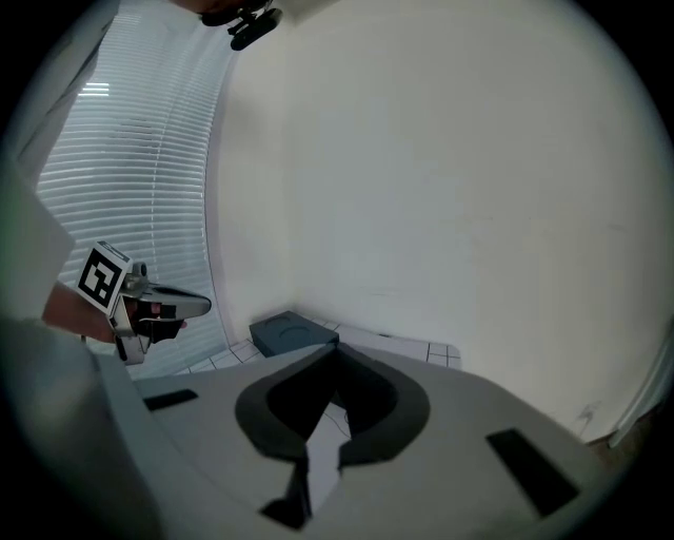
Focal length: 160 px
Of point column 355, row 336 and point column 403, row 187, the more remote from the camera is point column 355, row 336.
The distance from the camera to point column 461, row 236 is 31.5 cm.
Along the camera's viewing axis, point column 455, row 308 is 34.3 cm out.
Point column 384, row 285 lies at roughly 44.0 cm from the camera.
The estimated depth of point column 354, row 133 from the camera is 40.0 cm.
